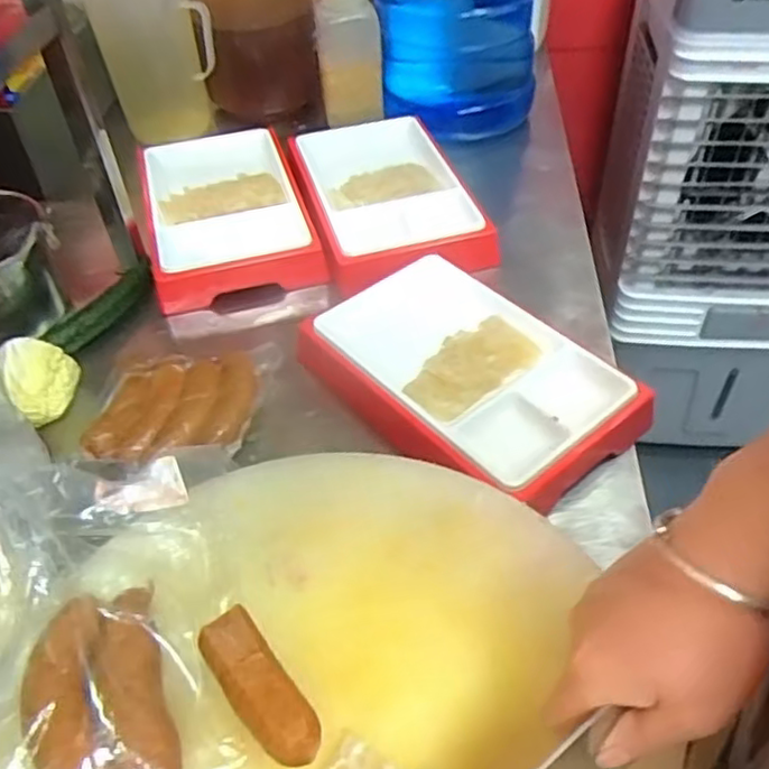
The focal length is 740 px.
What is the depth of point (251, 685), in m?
0.414
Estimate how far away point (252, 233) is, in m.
0.828
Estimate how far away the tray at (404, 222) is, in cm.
87.8
